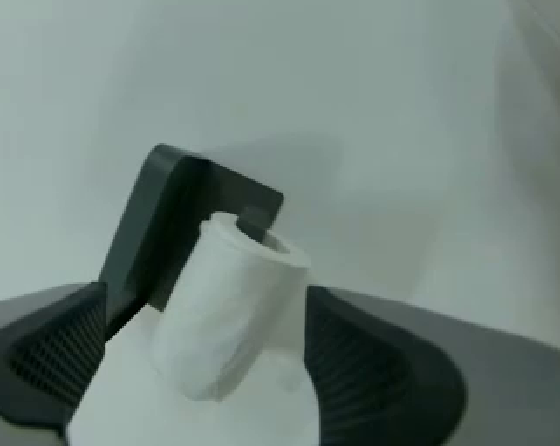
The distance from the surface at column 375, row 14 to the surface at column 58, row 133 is three hundred seventy-one millimetres.
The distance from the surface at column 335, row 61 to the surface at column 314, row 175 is one hundred eight millimetres.
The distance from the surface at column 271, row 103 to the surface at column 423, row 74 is one hundred fifty-four millimetres.
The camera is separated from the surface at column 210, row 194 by two hundred thirty-six millimetres.
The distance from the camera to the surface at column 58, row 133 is two hundred fifteen millimetres.
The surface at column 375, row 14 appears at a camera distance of two hundred sixteen millimetres.
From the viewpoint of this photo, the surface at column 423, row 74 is two hundred thirty millimetres away.
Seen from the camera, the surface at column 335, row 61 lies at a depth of two hundred twenty-three millimetres.
